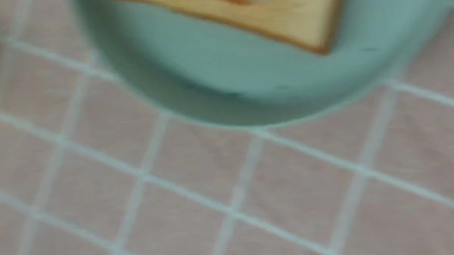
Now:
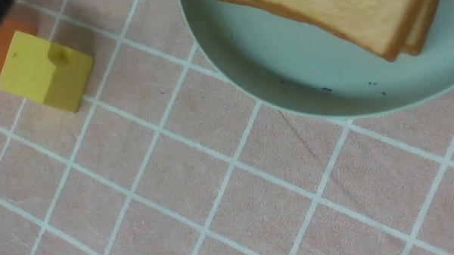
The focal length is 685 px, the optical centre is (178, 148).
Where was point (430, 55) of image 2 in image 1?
[341, 55]
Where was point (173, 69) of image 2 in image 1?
[72, 75]
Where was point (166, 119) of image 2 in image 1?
[68, 129]
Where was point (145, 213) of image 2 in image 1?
[52, 232]
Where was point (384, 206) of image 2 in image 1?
[302, 219]
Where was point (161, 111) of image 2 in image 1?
[62, 121]
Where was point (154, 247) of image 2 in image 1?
out of view
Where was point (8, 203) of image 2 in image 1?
out of view
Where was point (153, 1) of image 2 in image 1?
out of view
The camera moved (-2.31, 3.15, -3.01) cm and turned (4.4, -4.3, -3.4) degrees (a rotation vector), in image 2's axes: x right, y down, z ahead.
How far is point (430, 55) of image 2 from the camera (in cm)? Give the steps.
Same point in image 1: (341, 55)
Lens distortion: small
Without the rotation = (341, 55) rotated by (-4.4, 4.3, 3.4) degrees = (399, 118)
Disparity in y = 118 − 55 = 63 px
Pixels from centre = 118 − 148 = -30 px
Depth = (focal length × move down − pixels from centre × move ahead) / disparity = (685 × 3.15 − (-30) × (-3.01)) / 63 = (2157.75 − 90.3) / 63 = 2067.45 / 63 = 32.8 cm
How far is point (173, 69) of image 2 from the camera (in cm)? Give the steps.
Same point in image 1: (72, 75)
Lens distortion: small
Without the rotation = (72, 75) rotated by (-4.4, 4.3, 3.4) degrees = (127, 124)
Disparity in y = 124 − 69 = 55 px
Pixels from centre = 124 − 148 = -24 px
Depth = (focal length × move down − pixels from centre × move ahead) / disparity = (685 × 3.15 − (-24) × (-3.01)) / 55 = (2157.75 − 72.24) / 55 = 2085.51 / 55 = 37.9 cm
